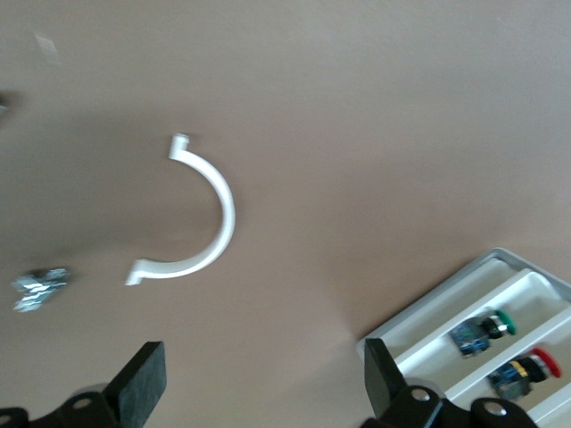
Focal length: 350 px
[request] How far away from the viewer does the red-capped button at [526, 369] sit? Reply in plain English.
[reply] I'd estimate 42.3 cm.
[request] How far away from the viewer does the spot at pixel [328, 267] sit? Reply in plain English.
[reply] I'd estimate 50.4 cm.
[request] How far away from the viewer does the spot at pixel [421, 194] sit? Reply in plain English.
[reply] I'd estimate 49.1 cm.
[request] How far away from the viewer does the spot at pixel [134, 117] sit? Reply in plain English.
[reply] I'd estimate 37.3 cm.
[request] How far away from the viewer does the spot at pixel [128, 137] sit? Reply in plain English.
[reply] I'd estimate 37.9 cm.
[request] How far away from the viewer does the spot at pixel [65, 48] sit? Reply in plain English.
[reply] I'd estimate 33.6 cm.
[request] what is distance between the red-capped button at [526, 369] and the spot at pixel [328, 267]
Reply in plain English.
[reply] Roughly 27.5 cm in a straight line.
